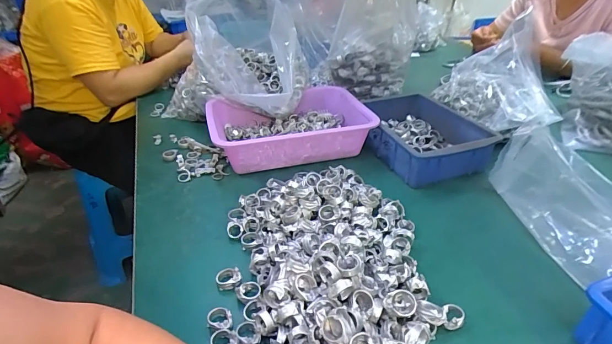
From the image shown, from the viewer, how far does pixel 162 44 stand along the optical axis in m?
1.10

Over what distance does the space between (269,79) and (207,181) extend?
269 mm

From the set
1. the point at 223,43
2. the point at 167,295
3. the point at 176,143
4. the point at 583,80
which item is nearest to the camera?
the point at 167,295

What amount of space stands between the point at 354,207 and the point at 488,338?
0.21 meters

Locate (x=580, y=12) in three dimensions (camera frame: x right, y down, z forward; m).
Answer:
(0.834, -0.485, 1.051)

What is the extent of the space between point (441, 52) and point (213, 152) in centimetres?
103.8

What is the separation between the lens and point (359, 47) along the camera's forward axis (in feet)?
2.52

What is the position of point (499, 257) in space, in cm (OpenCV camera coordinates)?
(25.7, 11.4, 45.8)

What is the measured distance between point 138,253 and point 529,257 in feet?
1.72

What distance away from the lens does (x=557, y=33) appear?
3.681ft

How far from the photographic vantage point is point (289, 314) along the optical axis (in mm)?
343

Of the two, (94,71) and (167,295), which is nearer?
(167,295)

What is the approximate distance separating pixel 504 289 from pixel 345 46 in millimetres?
573

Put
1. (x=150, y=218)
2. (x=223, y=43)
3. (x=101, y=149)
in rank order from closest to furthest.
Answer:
(x=150, y=218) → (x=223, y=43) → (x=101, y=149)

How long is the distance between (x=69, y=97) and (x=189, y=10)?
0.53 metres

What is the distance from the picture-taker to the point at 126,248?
1.23 meters

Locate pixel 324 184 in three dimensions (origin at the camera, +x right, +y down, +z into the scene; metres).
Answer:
(0.027, 0.019, 0.501)

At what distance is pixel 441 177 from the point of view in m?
0.59

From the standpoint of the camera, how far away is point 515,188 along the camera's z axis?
55.9 centimetres

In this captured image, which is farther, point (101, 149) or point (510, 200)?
point (101, 149)

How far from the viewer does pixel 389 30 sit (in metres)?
0.74

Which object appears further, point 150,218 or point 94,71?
point 94,71

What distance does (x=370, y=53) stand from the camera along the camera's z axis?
775 millimetres
